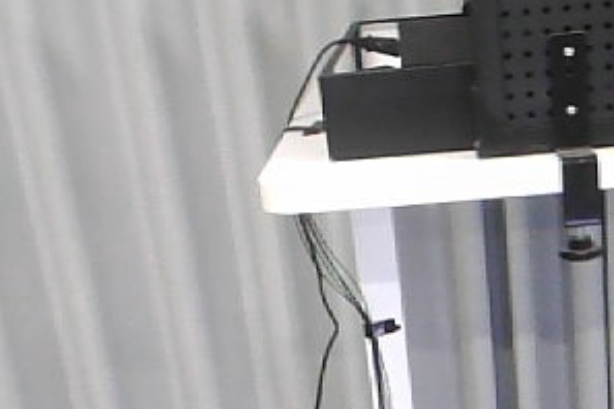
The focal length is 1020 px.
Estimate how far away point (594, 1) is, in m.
0.789
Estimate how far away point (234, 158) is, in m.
1.579
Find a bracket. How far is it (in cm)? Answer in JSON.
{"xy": [567, 50], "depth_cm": 80.0}
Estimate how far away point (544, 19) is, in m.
0.795
